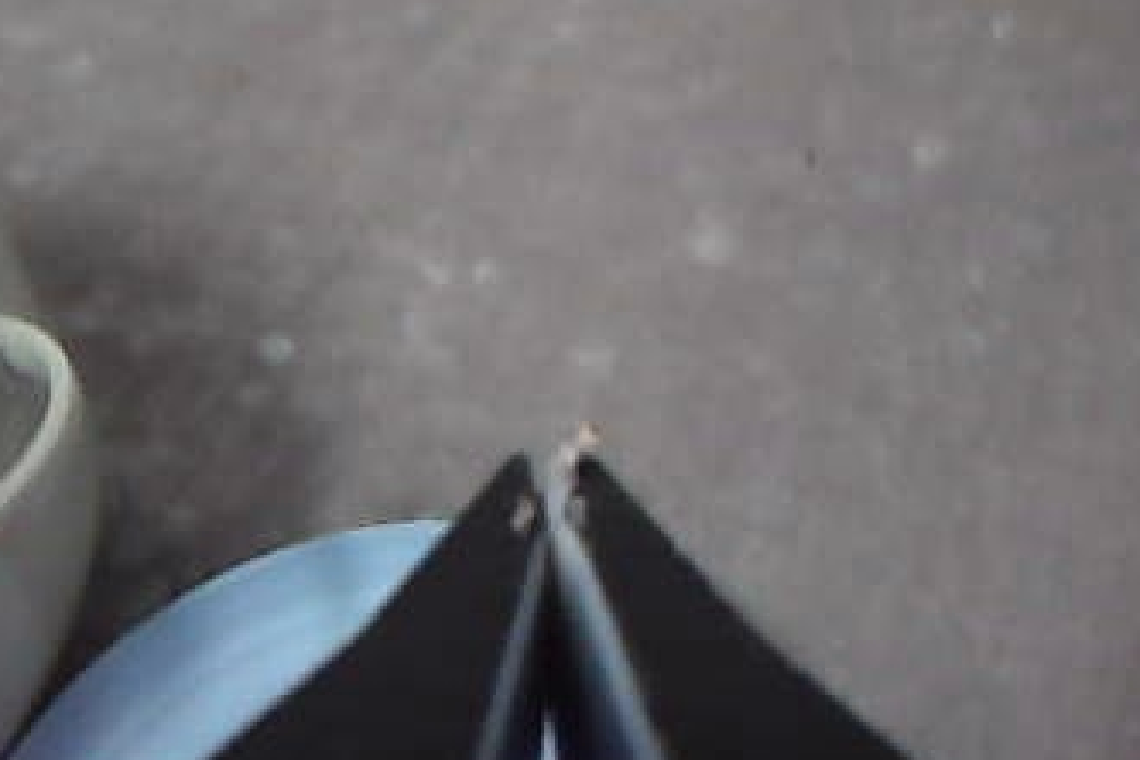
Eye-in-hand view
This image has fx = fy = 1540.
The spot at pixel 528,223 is 0.0 cm above the table.
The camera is 34.7 cm above the table.
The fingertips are 24.0 cm off the table.
